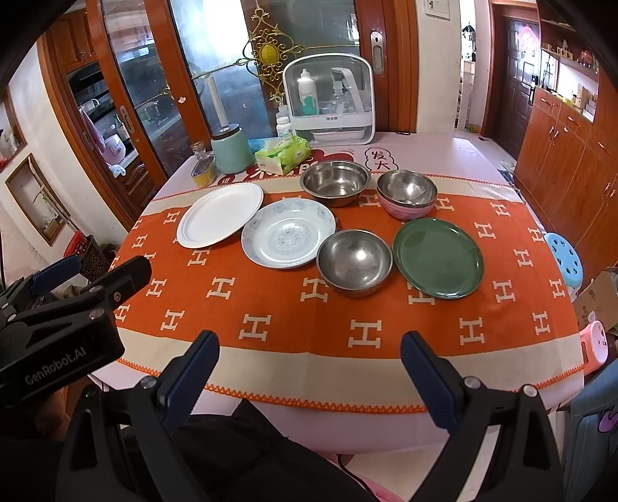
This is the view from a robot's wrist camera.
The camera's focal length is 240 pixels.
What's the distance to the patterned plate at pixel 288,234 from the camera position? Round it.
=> ~45cm.
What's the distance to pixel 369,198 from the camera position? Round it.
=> ~49cm.
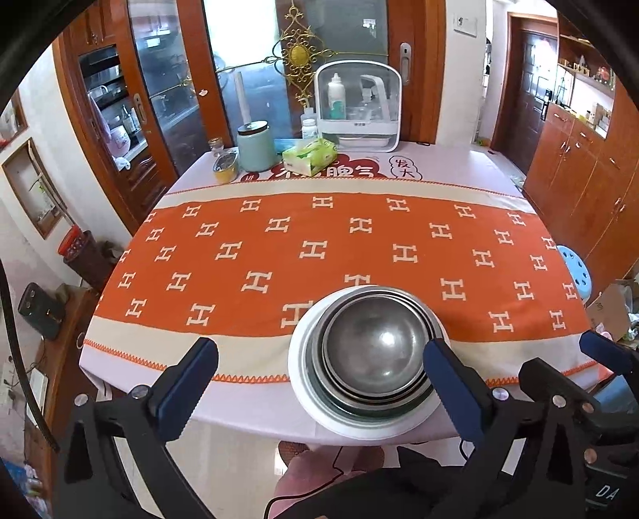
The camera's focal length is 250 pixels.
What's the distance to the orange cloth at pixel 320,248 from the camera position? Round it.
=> ~46cm.
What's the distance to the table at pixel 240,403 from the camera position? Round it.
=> ~29cm.
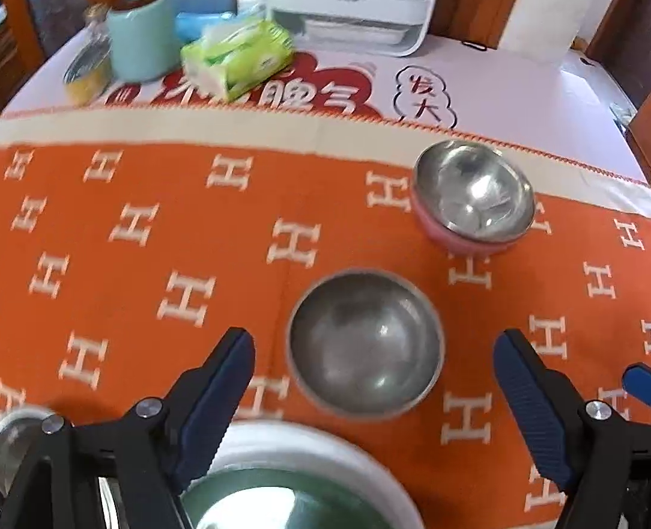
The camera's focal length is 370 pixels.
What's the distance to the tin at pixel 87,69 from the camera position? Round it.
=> ~41cm.
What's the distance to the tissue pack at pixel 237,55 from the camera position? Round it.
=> ~41cm.
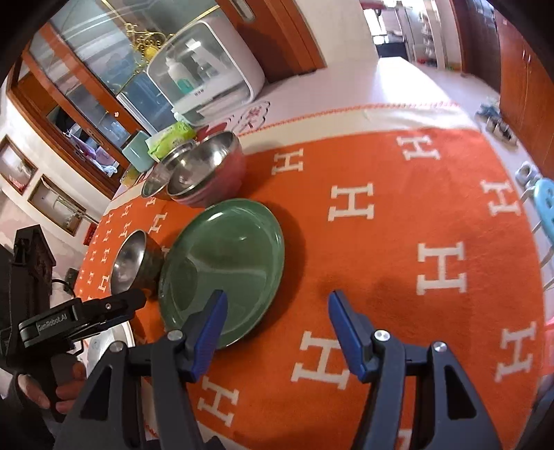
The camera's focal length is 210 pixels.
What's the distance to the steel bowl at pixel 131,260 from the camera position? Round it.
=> ~27cm.
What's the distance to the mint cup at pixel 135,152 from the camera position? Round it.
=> ~53cm.
